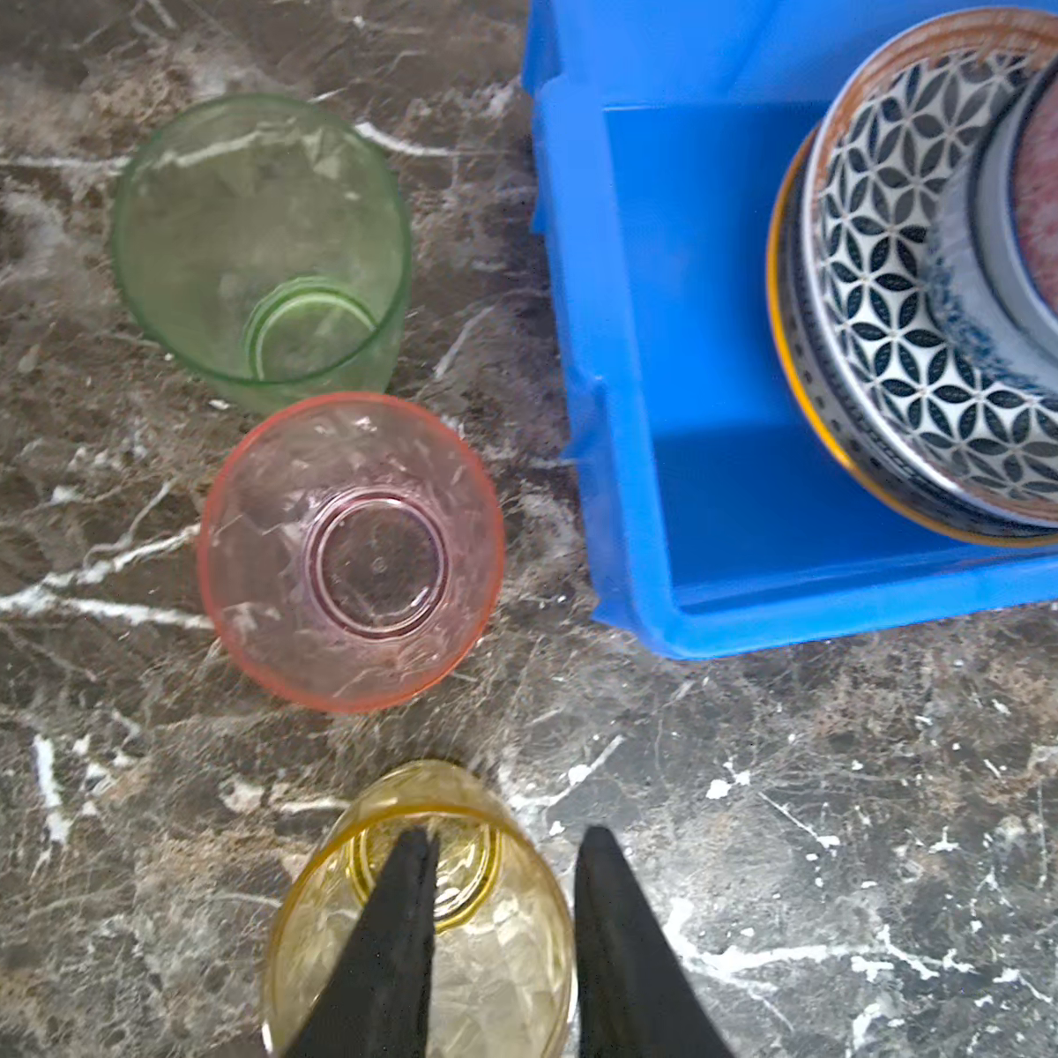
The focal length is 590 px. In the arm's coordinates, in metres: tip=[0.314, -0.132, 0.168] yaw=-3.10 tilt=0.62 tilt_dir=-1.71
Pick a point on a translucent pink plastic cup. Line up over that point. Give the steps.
Translucent pink plastic cup: at (350, 558)
Where the gripper would land: (450, 717)
Error right in the image ≈ -0.042 m
Error up in the image ≈ 0.063 m
Image right, in the arm's axes = (cos(yaw), sin(yaw)) = (cos(-3.10), sin(-3.10)) = (-0.999, -0.042)
Image up, in the arm's axes = (-sin(yaw), cos(yaw)) = (0.042, -0.999)
Move = error right · image right + error up · image up = -0.042 · (-0.999, -0.042) + 0.063 · (0.042, -0.999) = (0.045, -0.061) m
Goal = tip + move = (0.314, -0.132) + (0.045, -0.061) = (0.359, -0.193) m
Distance to move = √(0.045² + (-0.061)²) = 0.076 m
Lined up to begin with (within 0.02 m)? 0.076 ≥ 0.02, so no
